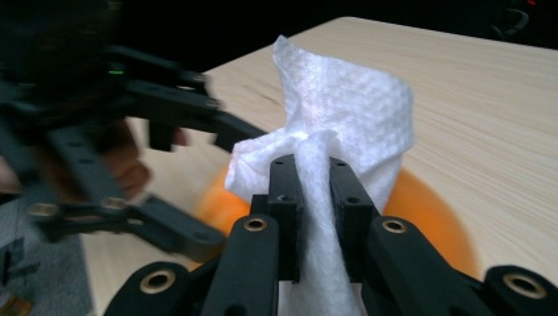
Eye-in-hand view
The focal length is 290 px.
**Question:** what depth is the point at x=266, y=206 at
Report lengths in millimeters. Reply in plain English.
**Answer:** From the lens, the point at x=266, y=206 is about 88 mm away.

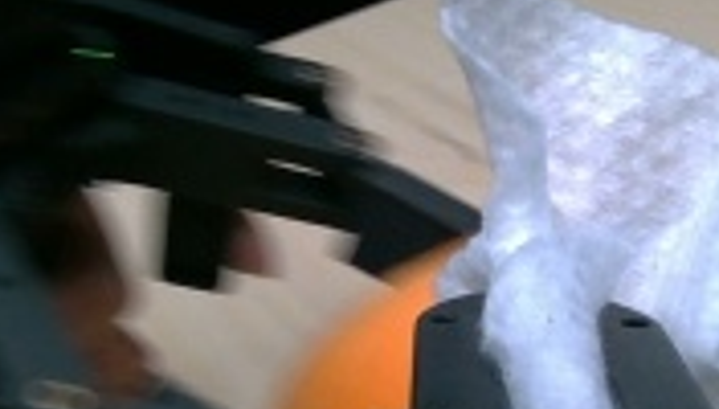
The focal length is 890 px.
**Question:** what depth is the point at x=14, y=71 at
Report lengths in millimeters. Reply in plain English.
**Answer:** From the lens, the point at x=14, y=71 is about 171 mm away.

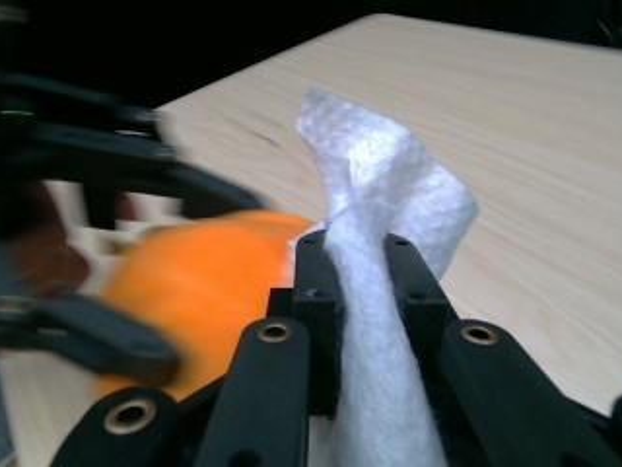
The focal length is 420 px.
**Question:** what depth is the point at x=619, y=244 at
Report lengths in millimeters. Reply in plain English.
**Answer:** From the lens, the point at x=619, y=244 is about 249 mm away.

